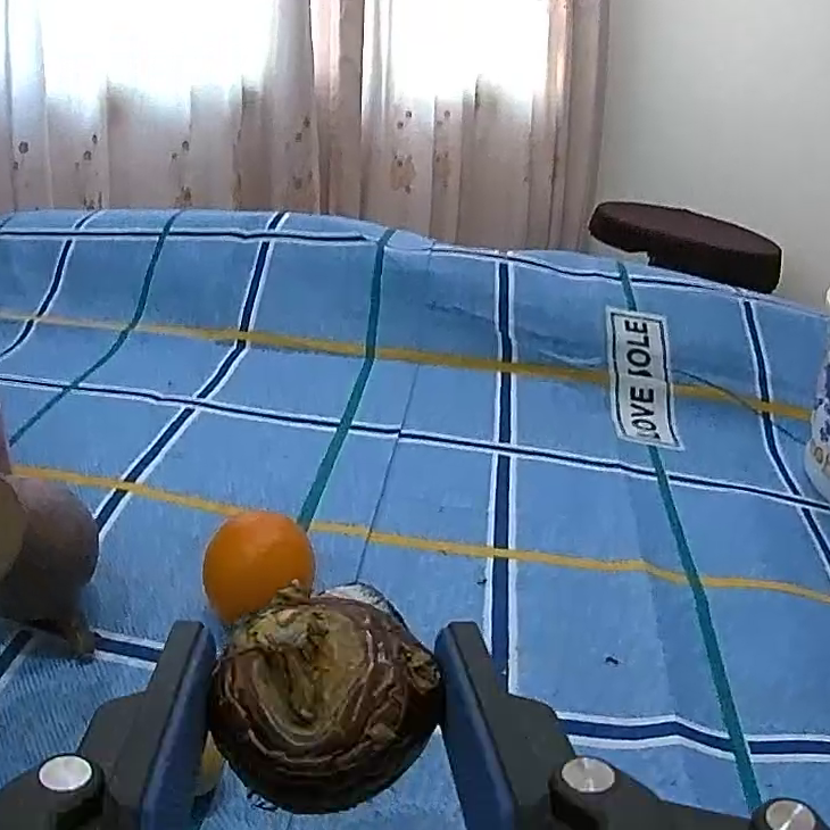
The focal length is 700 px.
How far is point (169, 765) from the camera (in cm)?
8.3
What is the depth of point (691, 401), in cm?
34.5
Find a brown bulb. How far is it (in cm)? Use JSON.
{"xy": [324, 713], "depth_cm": 10.1}
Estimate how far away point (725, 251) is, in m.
1.632
